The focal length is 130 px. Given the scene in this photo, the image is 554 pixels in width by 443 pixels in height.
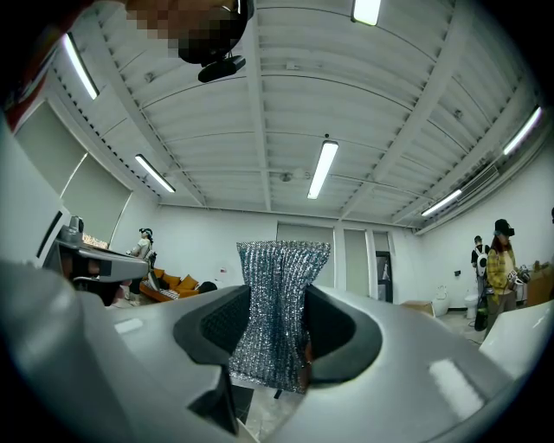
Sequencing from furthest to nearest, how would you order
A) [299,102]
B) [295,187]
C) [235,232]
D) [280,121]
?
[235,232] → [295,187] → [280,121] → [299,102]

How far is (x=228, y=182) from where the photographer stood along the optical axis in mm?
2566

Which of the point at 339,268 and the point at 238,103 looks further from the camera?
the point at 339,268

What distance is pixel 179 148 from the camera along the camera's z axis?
5.741 ft

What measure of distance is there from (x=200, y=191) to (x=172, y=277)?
219.3 cm

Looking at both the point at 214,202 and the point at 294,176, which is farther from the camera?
the point at 214,202

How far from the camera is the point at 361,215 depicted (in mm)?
3075

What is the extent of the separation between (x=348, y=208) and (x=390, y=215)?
164.7 cm

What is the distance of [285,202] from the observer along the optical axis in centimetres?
312.8

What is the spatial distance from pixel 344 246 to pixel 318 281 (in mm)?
1088

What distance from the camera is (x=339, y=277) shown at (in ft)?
8.947

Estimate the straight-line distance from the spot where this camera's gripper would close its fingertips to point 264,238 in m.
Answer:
3.069

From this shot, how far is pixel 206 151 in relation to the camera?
1.848m

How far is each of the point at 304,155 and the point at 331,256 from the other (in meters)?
2.402

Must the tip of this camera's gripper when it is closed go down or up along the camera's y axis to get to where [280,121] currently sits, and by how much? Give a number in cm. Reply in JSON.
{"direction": "up", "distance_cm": 128.1}

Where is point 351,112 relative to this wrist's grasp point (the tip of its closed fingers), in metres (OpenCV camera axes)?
(0.855, -1.306, 1.019)

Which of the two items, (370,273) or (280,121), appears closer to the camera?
(280,121)

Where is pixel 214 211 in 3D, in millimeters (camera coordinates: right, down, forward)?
(-1714, -272, 3344)

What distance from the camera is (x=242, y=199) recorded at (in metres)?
3.164

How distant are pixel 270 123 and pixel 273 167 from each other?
0.778 m

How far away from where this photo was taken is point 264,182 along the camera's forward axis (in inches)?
88.42

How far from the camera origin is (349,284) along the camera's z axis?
2.723 m

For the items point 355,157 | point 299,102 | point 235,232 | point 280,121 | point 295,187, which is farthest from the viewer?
point 235,232

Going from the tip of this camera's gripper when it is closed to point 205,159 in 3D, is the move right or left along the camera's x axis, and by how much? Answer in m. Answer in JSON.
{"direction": "left", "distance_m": 1.258}

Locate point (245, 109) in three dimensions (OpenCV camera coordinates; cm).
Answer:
(-37.7, -132.8, 124.3)

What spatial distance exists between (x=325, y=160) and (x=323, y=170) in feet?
0.607

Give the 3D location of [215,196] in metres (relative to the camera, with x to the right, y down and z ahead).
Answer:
(-1.597, -0.635, 3.140)
